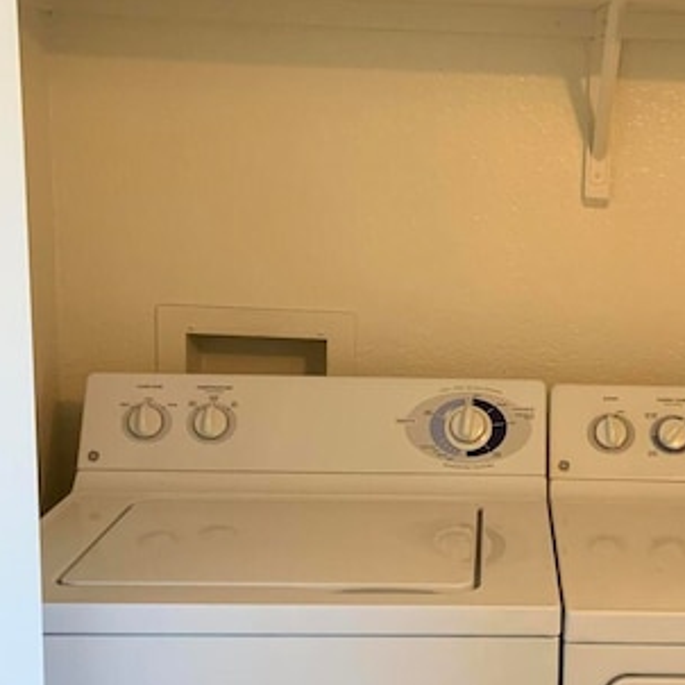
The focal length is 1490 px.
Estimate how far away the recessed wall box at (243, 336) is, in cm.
227.0
